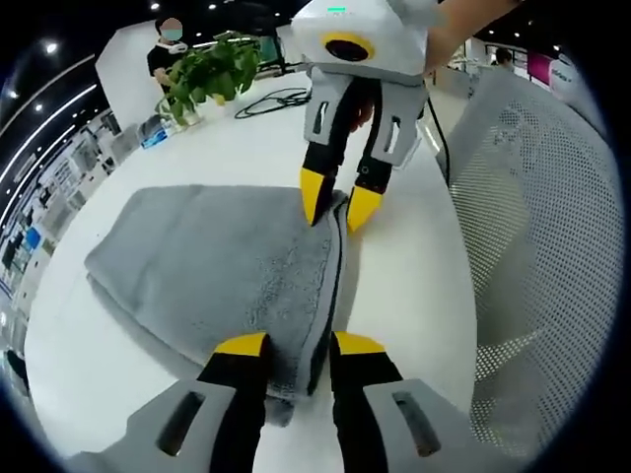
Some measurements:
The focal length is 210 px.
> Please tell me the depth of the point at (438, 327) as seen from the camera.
roughly 0.113m
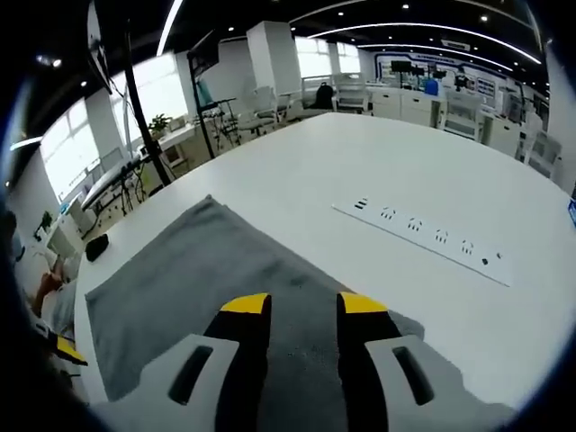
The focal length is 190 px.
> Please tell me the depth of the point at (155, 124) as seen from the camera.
roughly 2.064m
